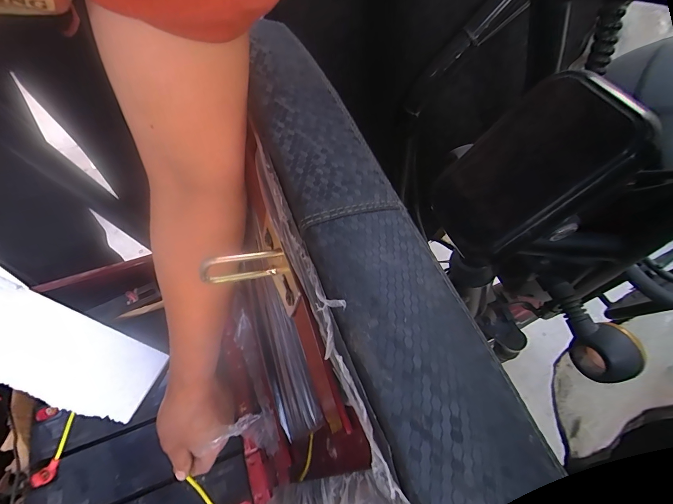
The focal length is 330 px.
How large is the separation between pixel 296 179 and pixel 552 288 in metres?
0.29

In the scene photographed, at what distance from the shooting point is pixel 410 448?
118 mm

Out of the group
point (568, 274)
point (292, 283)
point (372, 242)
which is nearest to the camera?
point (372, 242)

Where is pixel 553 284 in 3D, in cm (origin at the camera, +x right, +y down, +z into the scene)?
(21.5, 3.2, 32.3)

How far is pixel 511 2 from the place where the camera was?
39.8cm

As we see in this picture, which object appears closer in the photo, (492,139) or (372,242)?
(372,242)

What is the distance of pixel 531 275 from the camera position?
32.5 cm

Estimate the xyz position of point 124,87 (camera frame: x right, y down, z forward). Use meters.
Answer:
(-0.125, -0.097, 0.192)

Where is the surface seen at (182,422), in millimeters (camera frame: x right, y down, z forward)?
(-159, 176, 336)

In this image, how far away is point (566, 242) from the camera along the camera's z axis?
25.5cm

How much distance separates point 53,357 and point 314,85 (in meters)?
0.49

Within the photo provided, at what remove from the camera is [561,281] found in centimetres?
31.9

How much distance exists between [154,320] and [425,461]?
0.51 m

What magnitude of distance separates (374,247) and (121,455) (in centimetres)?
46.6

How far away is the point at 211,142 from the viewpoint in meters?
0.22

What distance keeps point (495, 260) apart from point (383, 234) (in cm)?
11.5

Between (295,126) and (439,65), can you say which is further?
(439,65)

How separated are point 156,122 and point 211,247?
10.3cm

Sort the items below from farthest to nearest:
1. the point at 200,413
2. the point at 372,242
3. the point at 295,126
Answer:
1. the point at 200,413
2. the point at 295,126
3. the point at 372,242

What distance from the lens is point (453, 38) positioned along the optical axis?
0.44 meters

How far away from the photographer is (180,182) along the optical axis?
9.49 inches

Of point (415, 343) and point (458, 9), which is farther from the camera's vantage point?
point (458, 9)

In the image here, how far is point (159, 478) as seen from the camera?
1.337 ft
